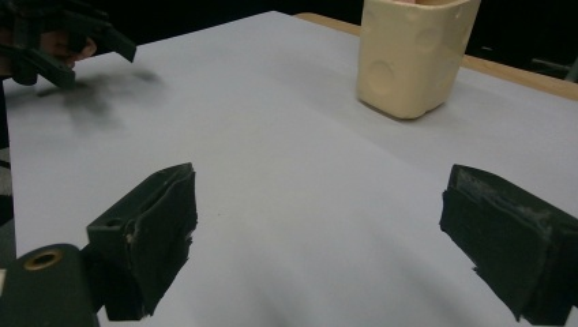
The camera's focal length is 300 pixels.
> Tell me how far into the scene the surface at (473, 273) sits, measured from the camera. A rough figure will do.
18 cm
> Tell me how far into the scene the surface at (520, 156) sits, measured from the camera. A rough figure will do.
25 cm
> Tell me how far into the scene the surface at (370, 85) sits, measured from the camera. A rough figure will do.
31 cm
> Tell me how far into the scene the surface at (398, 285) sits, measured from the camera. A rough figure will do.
18 cm
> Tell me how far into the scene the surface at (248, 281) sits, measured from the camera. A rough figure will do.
18 cm
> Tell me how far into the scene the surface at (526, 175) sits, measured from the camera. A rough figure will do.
24 cm
